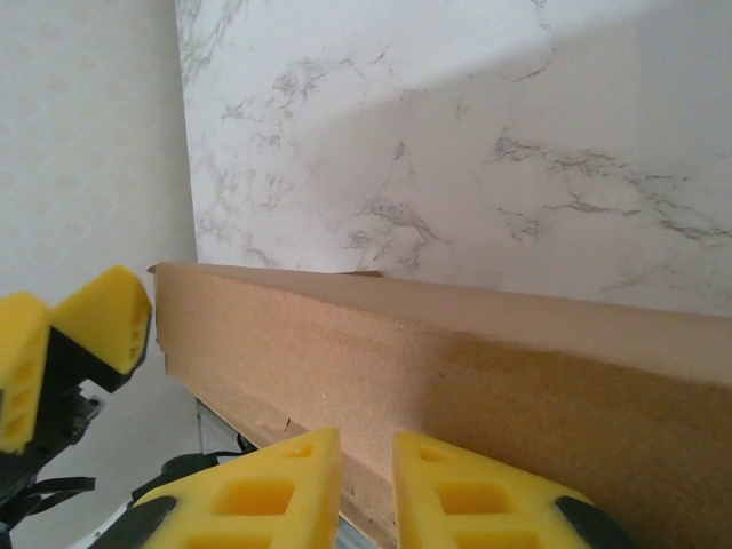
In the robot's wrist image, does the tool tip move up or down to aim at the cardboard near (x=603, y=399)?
up
